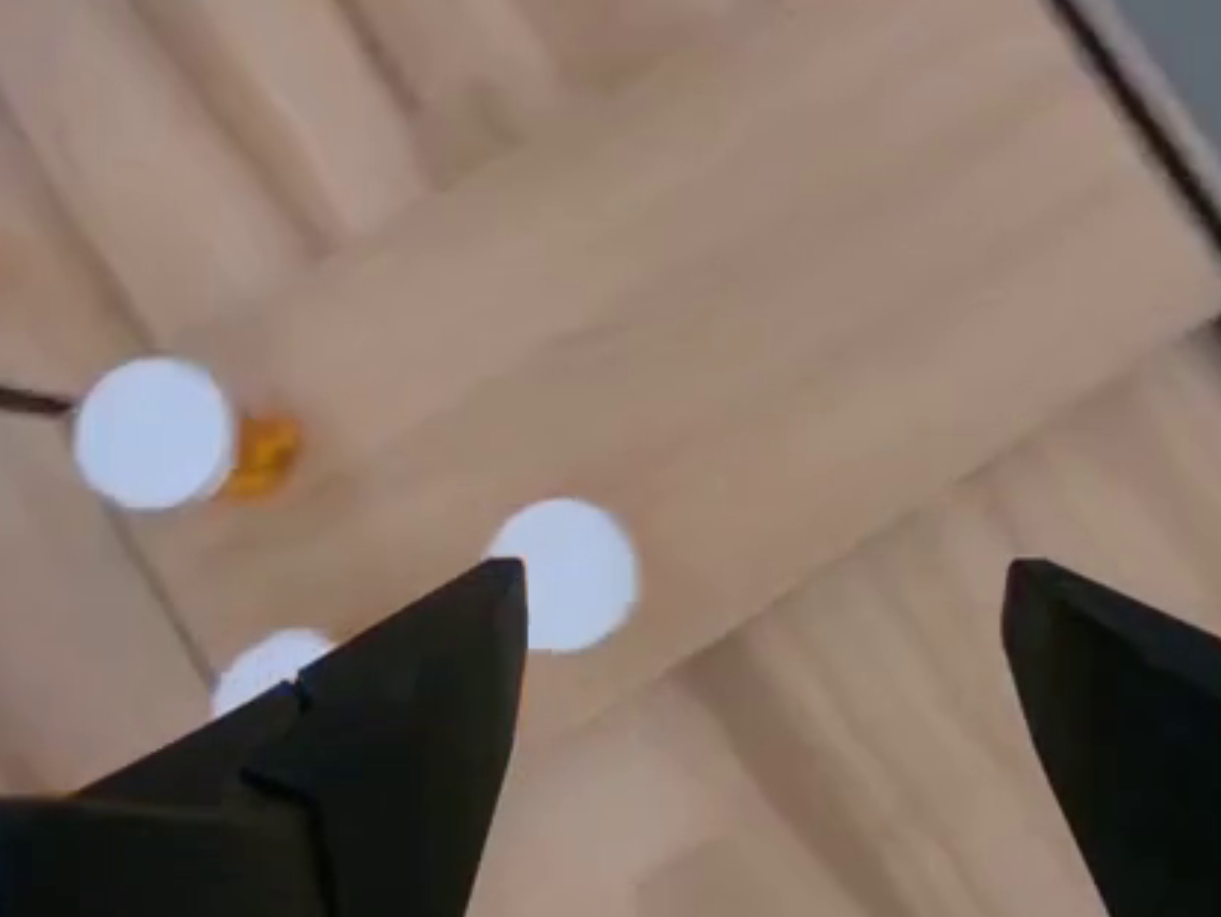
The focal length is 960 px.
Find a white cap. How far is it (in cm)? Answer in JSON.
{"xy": [151, 429], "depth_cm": 28.4}
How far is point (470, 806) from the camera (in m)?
0.087
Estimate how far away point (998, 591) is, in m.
0.400
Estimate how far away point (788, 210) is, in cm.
36.7
